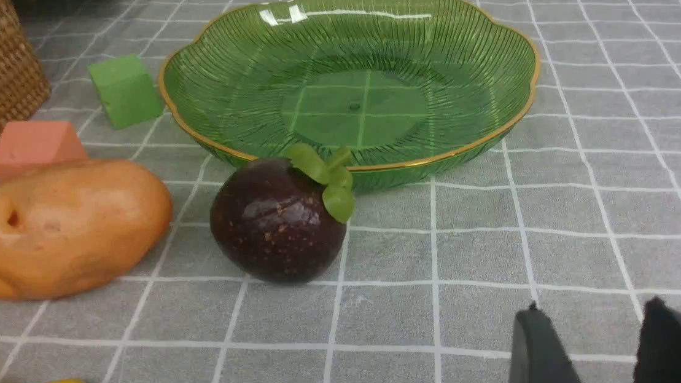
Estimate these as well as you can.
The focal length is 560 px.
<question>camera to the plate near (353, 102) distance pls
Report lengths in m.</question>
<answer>0.414 m</answer>
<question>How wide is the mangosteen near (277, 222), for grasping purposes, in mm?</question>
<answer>66 mm</answer>
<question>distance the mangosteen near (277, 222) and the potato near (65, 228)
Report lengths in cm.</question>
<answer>9.4 cm</answer>
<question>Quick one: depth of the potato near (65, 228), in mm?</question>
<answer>249 mm</answer>
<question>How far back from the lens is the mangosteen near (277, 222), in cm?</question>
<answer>24.9 cm</answer>
